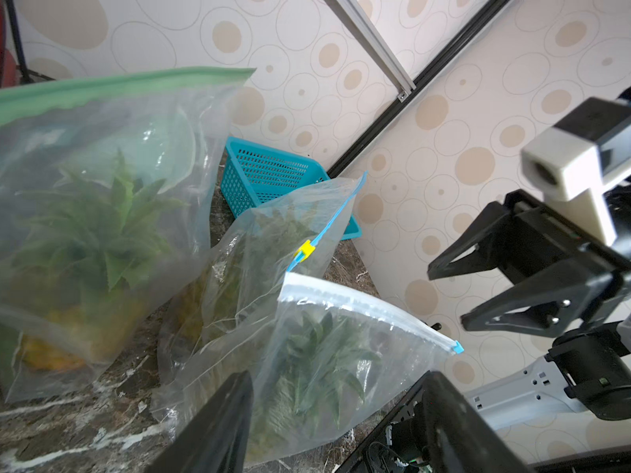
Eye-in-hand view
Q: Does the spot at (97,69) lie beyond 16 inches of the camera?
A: Yes
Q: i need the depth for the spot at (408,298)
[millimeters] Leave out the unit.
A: 844
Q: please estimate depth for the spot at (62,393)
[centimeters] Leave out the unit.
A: 28.8
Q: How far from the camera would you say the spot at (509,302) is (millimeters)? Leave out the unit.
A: 171
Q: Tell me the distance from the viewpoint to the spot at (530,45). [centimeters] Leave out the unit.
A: 66.2
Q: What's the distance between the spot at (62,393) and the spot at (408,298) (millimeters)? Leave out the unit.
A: 792
